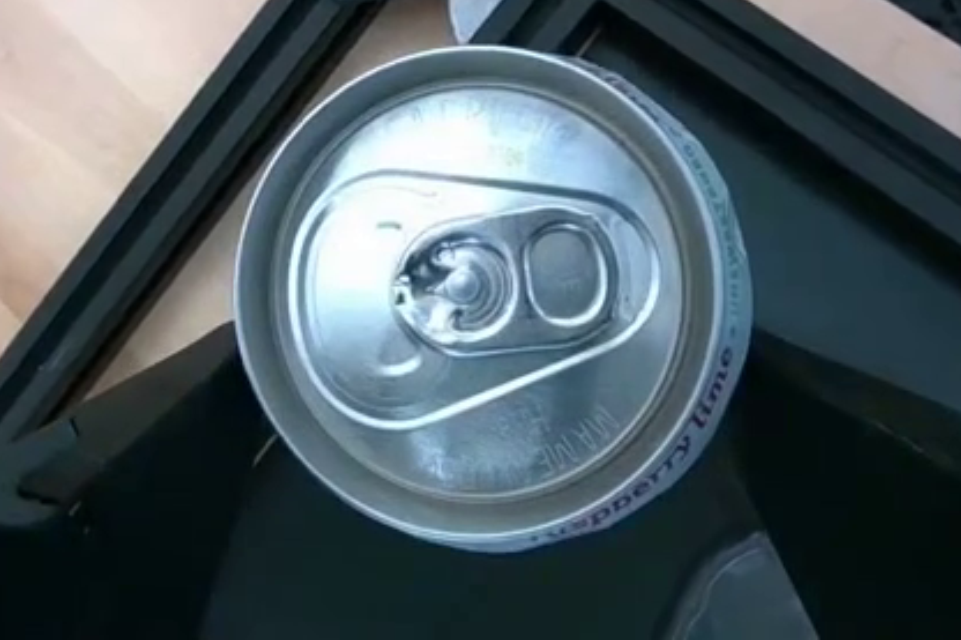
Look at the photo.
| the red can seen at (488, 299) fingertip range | 0.8 inches |
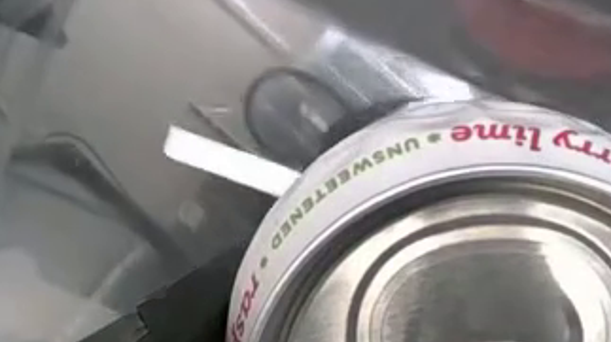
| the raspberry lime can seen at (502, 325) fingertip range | 1.7 inches |
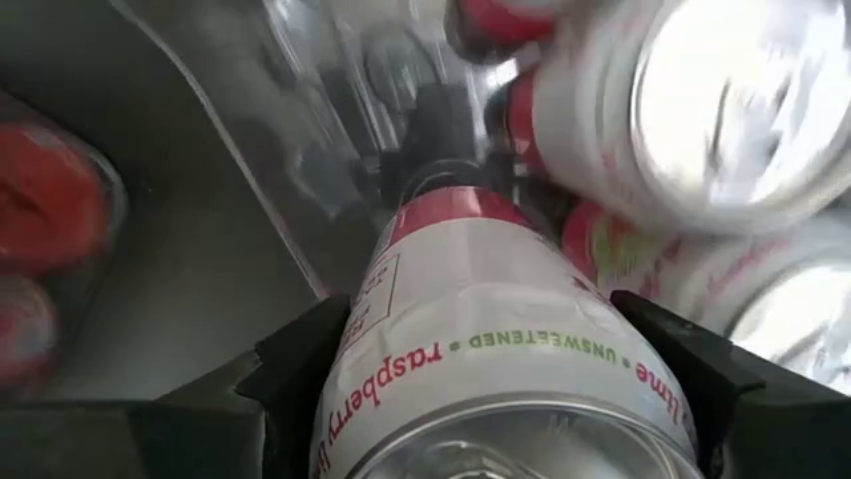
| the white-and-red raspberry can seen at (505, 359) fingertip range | 2.0 inches |
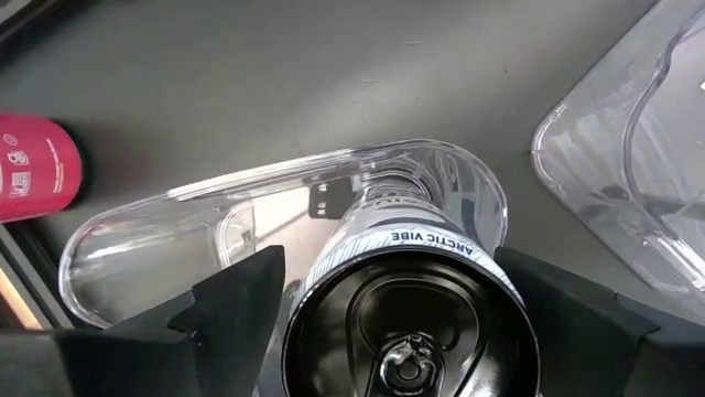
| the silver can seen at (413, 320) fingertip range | 1.4 inches |
